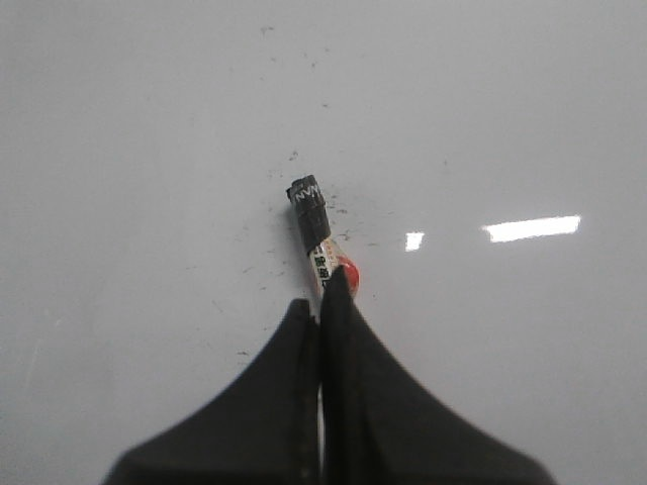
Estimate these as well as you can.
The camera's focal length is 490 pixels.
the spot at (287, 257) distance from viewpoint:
33.4 cm
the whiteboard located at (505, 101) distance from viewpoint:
33.0 cm
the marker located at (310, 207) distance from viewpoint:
30.7 cm
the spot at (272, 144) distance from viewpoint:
34.4 cm
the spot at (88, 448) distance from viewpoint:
33.3 cm
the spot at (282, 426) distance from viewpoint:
6.6 cm
